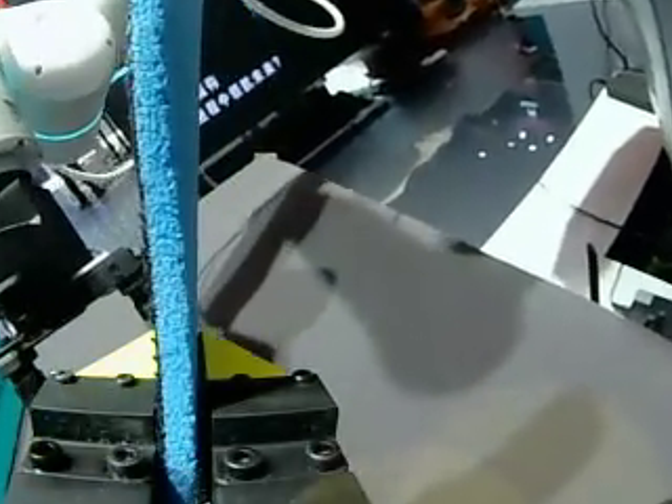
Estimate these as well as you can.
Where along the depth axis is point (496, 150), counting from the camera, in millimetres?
1937mm.

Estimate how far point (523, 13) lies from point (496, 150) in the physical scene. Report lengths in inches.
41.2in.

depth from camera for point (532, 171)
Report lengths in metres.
1.702m.

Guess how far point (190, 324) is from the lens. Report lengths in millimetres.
75mm.

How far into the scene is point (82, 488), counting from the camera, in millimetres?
63mm.

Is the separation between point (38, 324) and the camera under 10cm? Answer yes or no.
No.

